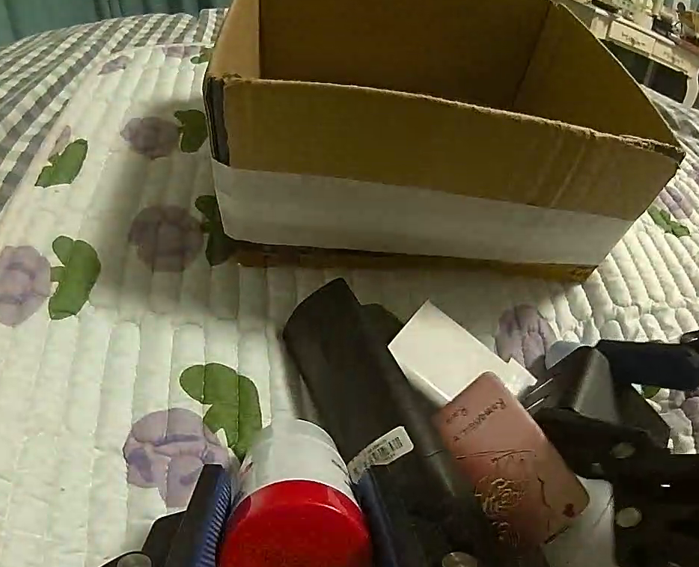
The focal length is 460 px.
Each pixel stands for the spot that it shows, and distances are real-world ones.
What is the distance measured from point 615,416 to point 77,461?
8.35 inches

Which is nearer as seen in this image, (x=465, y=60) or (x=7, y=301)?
(x=7, y=301)

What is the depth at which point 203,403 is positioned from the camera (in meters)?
0.177

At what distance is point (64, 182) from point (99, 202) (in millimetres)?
28

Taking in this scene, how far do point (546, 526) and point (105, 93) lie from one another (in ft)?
1.242

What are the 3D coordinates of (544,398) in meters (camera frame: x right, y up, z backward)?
(0.082, -0.044, -0.175)

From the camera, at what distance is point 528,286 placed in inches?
10.19

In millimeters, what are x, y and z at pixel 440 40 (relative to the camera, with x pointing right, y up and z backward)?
(71, 183, -307)

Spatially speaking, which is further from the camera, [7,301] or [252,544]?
[7,301]

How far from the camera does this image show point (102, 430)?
153mm

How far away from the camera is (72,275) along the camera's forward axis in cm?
19.2

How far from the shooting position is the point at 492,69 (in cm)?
32.5

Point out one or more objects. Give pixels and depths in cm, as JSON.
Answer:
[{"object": "long black case", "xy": [363, 388], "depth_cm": 17.4}, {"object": "red cap", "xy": [295, 548], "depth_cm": 8.0}, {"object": "quilted bed cover", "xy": [25, 374], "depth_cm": 15.1}, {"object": "pink box", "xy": [506, 455], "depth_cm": 15.4}, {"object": "open cardboard box", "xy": [429, 149], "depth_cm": 16.8}]

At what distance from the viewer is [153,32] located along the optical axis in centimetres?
40.1

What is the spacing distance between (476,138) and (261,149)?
80mm

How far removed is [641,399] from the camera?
167mm

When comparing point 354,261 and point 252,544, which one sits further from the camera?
point 354,261

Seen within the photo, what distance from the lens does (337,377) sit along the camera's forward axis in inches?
7.16
